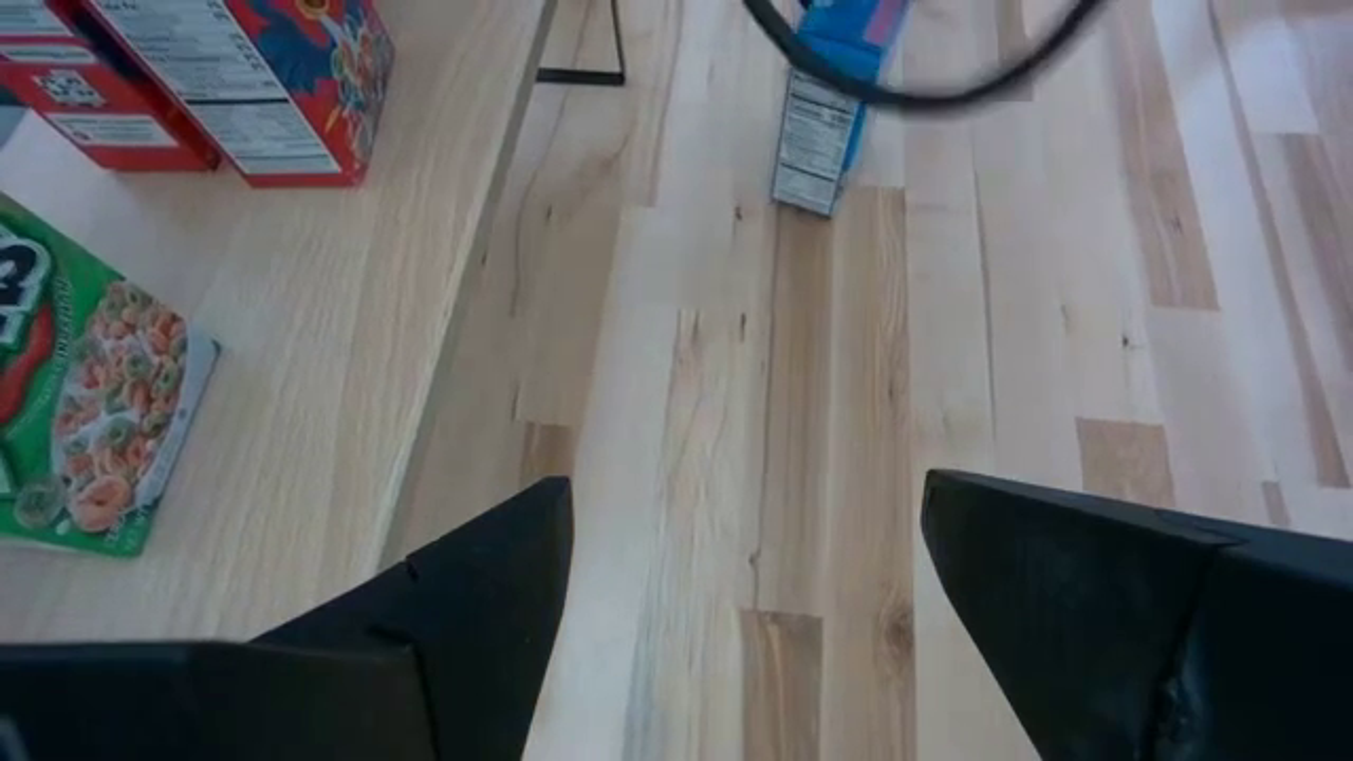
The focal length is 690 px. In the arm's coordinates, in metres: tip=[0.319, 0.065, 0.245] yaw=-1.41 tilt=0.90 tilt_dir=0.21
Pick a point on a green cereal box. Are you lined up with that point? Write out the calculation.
Green cereal box: at (106, 360)
Going straight down, the gripper lands at: (741, 701)
Offset right in the picture ≈ -0.167 m
Offset up in the picture ≈ 0.061 m
Picture right, in the arm's axes = (cos(yaw), sin(yaw)) = (cos(-1.41), sin(-1.41)) = (0.160, -0.987)
Picture up, in the arm's axes = (-sin(yaw), cos(yaw)) = (0.987, 0.160)
Move = offset right · picture right + offset up · picture up = -0.167 · (0.160, -0.987) + 0.061 · (0.987, 0.160) = (0.033, 0.175) m
Goal = tip + move = (0.319, 0.065) + (0.033, 0.175) = (0.352, 0.240) m
Distance to move = √(0.033² + 0.175²) = 0.178 m
Lined up (within 0.02 m)? 0.178 ≥ 0.02, so no
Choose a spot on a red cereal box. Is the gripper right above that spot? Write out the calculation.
Red cereal box: at (269, 64)
Going straight down, the gripper lands at: (741, 701)
Offset right in the picture ≈ -0.133 m
Offset up in the picture ≈ 0.146 m
Picture right, in the arm's axes = (cos(yaw), sin(yaw)) = (cos(-1.41), sin(-1.41)) = (0.160, -0.987)
Picture up, in the arm's axes = (-sin(yaw), cos(yaw)) = (0.987, 0.160)
Move = offset right · picture right + offset up · picture up = -0.133 · (0.160, -0.987) + 0.146 · (0.987, 0.160) = (0.123, 0.155) m
Goal = tip + move = (0.319, 0.065) + (0.123, 0.155) = (0.442, 0.220) m
Distance to move = √(0.123² + 0.155²) = 0.198 m
Lined up (within 0.02 m)? 0.198 ≥ 0.02, so no
